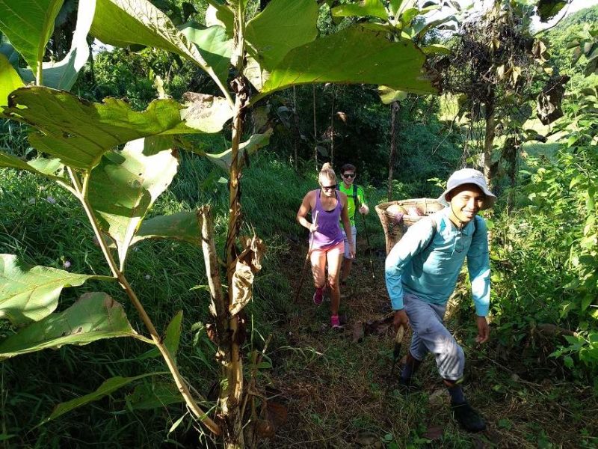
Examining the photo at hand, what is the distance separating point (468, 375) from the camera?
10.4 ft

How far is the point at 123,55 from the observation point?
8.41 metres

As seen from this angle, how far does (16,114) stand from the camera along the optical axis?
648 mm

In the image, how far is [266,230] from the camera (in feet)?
17.7

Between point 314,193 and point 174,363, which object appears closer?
point 174,363

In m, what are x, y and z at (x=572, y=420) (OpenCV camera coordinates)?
(1.70, 1.22, 2.69)

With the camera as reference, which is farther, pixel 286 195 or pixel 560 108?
pixel 286 195

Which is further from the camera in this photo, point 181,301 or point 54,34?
point 54,34

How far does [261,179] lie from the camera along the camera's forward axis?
6.18 m

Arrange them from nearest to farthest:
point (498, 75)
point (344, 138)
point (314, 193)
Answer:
point (498, 75) < point (314, 193) < point (344, 138)

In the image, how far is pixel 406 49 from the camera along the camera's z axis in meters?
0.74

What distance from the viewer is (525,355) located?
3201 mm

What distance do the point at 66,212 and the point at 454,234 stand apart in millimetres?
2505

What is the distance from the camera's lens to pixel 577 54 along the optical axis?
4.19 meters

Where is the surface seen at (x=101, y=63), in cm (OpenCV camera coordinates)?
(-374, -303, 820)

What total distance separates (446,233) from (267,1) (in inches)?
133

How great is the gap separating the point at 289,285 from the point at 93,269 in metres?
2.48

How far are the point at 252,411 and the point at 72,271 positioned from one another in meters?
1.74

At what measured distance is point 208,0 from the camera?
88 cm

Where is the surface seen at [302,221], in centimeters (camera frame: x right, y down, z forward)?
(3, -3, 433)

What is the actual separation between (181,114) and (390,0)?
3.32 m

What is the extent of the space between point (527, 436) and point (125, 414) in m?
2.31

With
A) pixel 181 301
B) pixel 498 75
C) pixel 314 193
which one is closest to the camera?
pixel 181 301
